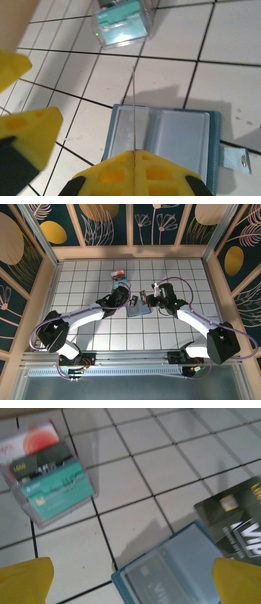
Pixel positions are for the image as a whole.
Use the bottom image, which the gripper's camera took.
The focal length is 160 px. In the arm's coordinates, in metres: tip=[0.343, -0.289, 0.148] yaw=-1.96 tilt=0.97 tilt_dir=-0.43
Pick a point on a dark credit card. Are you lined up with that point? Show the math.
Dark credit card: pixel (234, 518)
Where the gripper would land if lowered straight down: (125, 582)
Error right in the image ~ 0.083 m
Error up in the image ~ 0.038 m
Image right, in the arm's axes = (cos(yaw), sin(yaw)) = (cos(-1.96), sin(-1.96)) = (-0.379, -0.925)
Image up, in the arm's axes = (-sin(yaw), cos(yaw)) = (0.925, -0.379)
Move = error right * image right + error up * image up = 0.083 * (-0.379, -0.925) + 0.038 * (0.925, -0.379) = (0.004, -0.091) m
Target = tip + move = (0.343, -0.289) + (0.004, -0.091) = (0.347, -0.380) m
Length of the move = sqrt(0.004**2 + (-0.091)**2) = 0.091 m
Lined up (within 0.02 m)? 0.091 >= 0.02, so no
